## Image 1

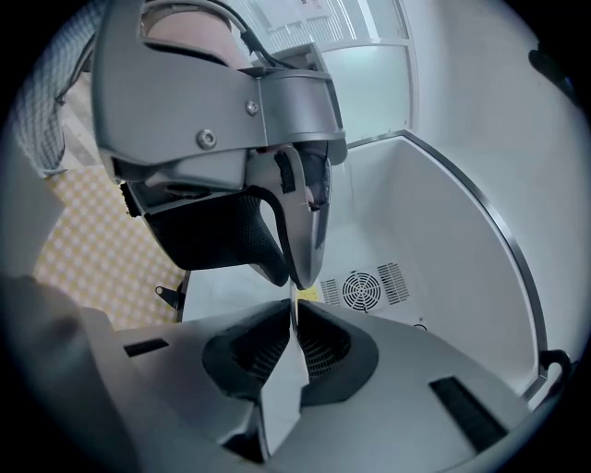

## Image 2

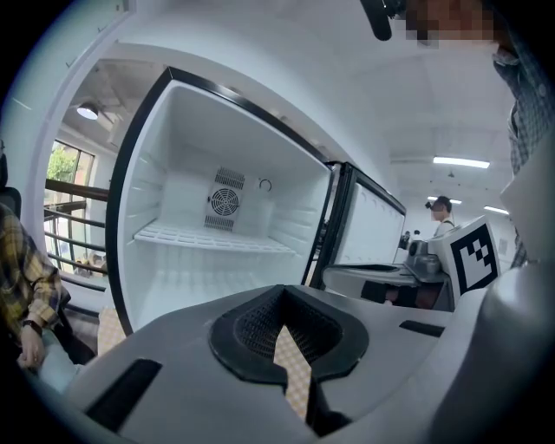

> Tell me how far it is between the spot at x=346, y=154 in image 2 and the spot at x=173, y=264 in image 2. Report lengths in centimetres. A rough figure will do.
Approx. 224 cm
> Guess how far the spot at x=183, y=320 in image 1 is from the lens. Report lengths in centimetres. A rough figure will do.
Approx. 16 cm
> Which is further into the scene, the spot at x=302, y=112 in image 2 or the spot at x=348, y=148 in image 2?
The spot at x=348, y=148 in image 2
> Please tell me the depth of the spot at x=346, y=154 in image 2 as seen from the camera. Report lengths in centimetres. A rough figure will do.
Approx. 173 cm
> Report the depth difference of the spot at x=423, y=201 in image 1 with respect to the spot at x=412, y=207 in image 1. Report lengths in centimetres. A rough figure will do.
Approx. -4 cm
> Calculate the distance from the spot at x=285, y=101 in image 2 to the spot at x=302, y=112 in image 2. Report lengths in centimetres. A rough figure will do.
Approx. 22 cm
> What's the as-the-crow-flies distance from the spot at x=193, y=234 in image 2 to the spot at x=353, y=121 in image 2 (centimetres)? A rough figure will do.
Approx. 258 cm
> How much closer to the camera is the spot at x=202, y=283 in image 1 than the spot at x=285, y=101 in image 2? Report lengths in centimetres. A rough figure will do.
81 cm
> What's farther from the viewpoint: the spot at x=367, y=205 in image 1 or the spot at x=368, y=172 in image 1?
The spot at x=367, y=205 in image 1
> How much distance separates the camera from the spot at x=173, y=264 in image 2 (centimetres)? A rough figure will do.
Approx. 31 cm
